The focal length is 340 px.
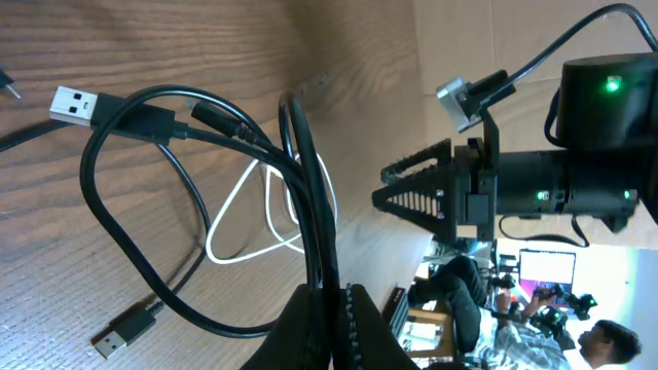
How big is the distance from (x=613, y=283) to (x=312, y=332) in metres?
3.528

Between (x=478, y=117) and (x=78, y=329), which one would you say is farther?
(x=478, y=117)

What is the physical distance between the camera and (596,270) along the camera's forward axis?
2675mm

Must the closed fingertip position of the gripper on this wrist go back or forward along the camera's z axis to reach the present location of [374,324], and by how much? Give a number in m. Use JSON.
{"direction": "back", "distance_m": 0.025}

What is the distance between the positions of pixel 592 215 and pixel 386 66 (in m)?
0.455

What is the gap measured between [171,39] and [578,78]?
0.298 metres

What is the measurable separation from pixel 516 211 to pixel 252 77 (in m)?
0.267

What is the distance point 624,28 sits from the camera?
63.3 cm

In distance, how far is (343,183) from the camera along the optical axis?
487 mm

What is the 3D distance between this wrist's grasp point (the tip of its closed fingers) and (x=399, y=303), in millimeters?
607

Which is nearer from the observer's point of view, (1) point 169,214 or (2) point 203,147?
(1) point 169,214

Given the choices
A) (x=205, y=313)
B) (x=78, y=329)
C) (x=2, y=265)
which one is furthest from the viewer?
(x=205, y=313)

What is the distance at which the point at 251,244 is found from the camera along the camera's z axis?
32.3cm

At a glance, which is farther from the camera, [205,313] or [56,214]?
[205,313]

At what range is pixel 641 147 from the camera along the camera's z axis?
0.237 m

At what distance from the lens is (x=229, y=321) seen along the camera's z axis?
299 millimetres

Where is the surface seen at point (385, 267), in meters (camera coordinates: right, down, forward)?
(0.101, 0.155, 0.628)

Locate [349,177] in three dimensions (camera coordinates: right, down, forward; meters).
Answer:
(0.026, -0.012, 0.500)

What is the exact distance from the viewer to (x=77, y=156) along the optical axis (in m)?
0.196

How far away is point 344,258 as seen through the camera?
49.2cm

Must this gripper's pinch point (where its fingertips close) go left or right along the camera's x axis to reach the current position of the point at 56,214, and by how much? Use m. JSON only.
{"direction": "left", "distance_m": 0.155}

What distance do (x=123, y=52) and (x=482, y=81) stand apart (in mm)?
263

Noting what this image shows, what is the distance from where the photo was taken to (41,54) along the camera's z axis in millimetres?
182

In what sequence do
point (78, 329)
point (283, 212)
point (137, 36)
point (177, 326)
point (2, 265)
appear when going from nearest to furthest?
point (2, 265) < point (78, 329) < point (137, 36) < point (177, 326) < point (283, 212)

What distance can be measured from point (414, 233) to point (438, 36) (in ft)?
1.548

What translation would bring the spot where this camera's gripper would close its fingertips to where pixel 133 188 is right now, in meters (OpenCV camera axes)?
(-0.133, -0.031, 0.129)

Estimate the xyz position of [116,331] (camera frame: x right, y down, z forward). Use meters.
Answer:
(-0.138, 0.094, 0.213)
